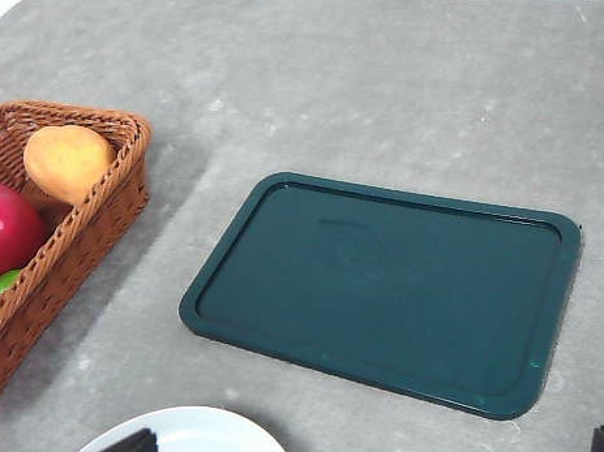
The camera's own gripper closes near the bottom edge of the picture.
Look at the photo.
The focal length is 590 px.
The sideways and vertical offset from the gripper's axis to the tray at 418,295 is 1.2 inches to the right and 2.8 inches down.
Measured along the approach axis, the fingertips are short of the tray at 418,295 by 11.2 inches.
